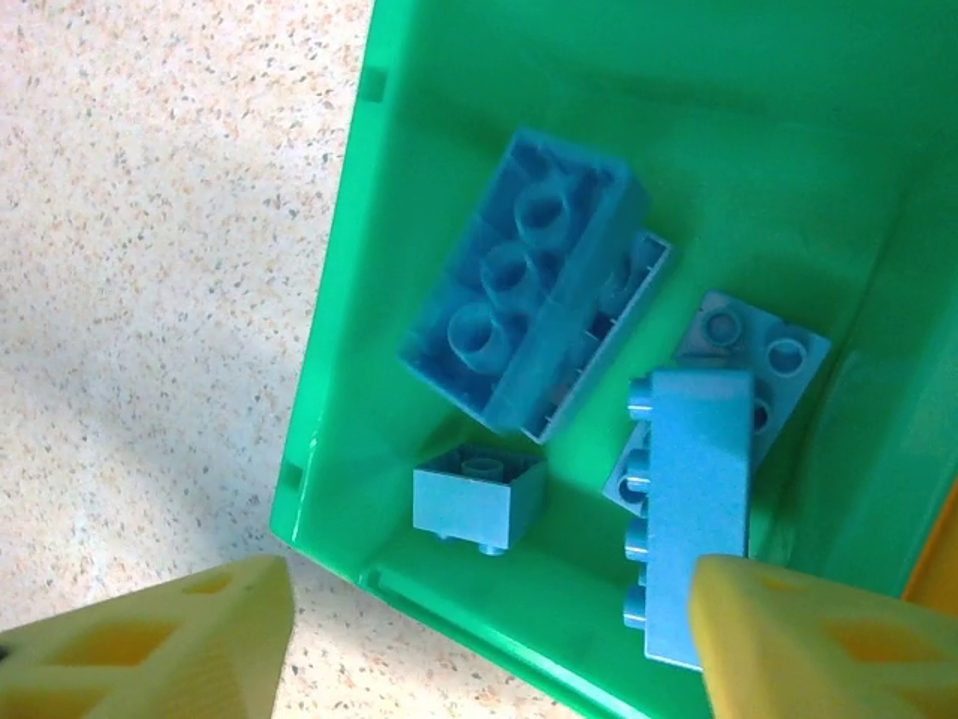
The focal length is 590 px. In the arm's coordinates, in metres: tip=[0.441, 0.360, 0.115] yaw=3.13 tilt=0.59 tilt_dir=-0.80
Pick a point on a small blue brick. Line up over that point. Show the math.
Small blue brick: pixel (693, 478)
Where the gripper would land: (610, 472)
Gap right in the picture ≈ 0.026 m
Gap up in the picture ≈ 0.010 m
Picture right, in the arm's axes = (cos(yaw), sin(yaw)) = (cos(3.13), sin(3.13)) = (-1.000, 0.012)
Picture up, in the arm's axes = (-sin(yaw), cos(yaw)) = (-0.012, -1.000)
Move = gap right × picture right + gap up × picture up = 0.026 × (-1.000, 0.012) + 0.010 × (-0.012, -1.000) = (-0.026, -0.010) m
New position = tip + move = (0.441, 0.360) + (-0.026, -0.010) = (0.415, 0.350) m
Length of the move = √((-0.026)² + (-0.010)²) = 0.028 m
Lined up before moving (within 0.02 m)? 0.028 ≥ 0.02, so no
